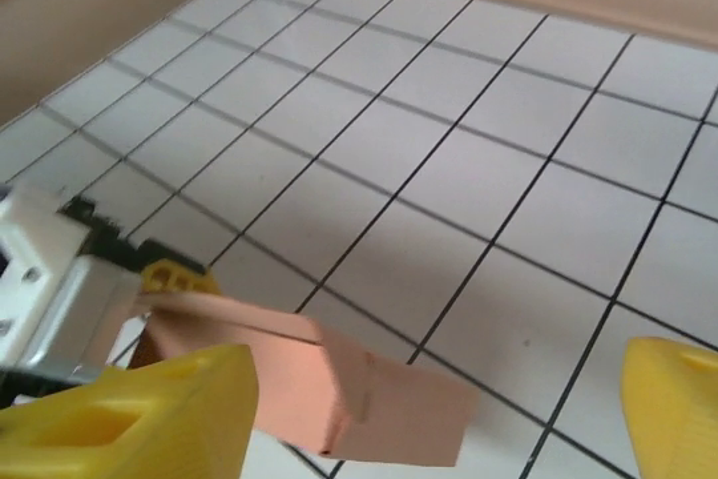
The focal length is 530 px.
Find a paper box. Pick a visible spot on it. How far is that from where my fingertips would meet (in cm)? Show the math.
Where the fingertips would meet: at (436, 368), depth ≈ 9.3 cm
Paper box: at (338, 401), depth ≈ 19.9 cm
Ahead = object depth - fingertip depth = 19.9 - 9.3 = 10.6 cm
Right of the fingertips ≈ -3.5 cm
Down from the fingertips ≈ 5.2 cm
Straight-line distance = √(ahead² + right² + down²) = √(10.6² + (-3.5)² + 5.2²) = 12.3 cm
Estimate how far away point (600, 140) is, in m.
0.47
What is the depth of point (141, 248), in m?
0.27
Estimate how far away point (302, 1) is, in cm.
71.6
